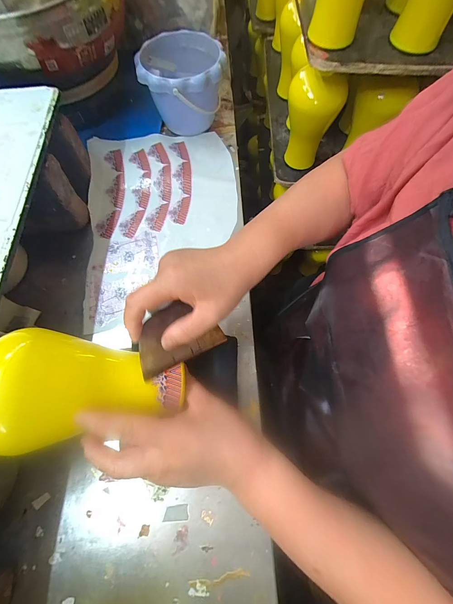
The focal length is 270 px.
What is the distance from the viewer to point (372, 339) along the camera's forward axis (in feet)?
0.700

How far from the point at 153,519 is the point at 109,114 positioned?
0.717 metres

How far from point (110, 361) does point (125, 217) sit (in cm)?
31.7

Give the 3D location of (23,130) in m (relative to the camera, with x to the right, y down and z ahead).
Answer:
(-0.278, -0.234, 0.369)

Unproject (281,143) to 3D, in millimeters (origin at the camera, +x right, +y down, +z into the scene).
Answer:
(137, -391, 663)

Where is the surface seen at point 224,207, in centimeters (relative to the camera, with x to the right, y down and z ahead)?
(-0.4, -17.0, 48.2)

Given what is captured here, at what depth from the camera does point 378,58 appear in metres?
0.389

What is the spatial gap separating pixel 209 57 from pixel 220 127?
116 mm

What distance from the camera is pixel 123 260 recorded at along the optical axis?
44.2 cm

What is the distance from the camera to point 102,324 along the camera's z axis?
0.402m

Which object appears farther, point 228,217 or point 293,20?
point 293,20

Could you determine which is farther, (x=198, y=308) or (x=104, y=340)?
(x=104, y=340)

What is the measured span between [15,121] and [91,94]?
0.696ft

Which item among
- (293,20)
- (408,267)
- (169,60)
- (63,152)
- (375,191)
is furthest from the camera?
(293,20)

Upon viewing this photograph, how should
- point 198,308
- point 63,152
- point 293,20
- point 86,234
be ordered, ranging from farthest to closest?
point 293,20
point 86,234
point 63,152
point 198,308

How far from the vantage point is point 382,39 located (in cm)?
40.6

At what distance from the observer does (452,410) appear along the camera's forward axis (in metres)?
0.152

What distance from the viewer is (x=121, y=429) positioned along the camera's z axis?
0.219 m

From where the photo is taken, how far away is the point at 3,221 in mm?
316

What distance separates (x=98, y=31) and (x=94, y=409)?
21.71 inches

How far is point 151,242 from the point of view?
17.92 inches

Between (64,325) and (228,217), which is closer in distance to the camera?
(64,325)

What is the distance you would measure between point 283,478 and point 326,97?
57.7cm
